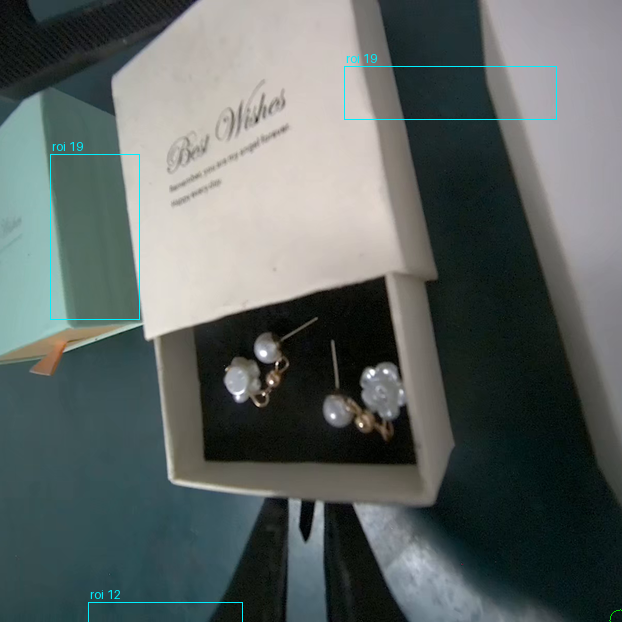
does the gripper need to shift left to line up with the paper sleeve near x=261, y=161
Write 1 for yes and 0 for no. 1
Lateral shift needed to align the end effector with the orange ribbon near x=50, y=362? 11.8 centimeters to the left.
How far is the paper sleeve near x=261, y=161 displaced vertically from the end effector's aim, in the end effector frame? 7.9 centimeters up.
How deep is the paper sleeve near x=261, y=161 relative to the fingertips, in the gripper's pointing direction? ~3.1 centimeters.
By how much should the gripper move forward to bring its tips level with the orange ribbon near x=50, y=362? ~7.2 centimeters.
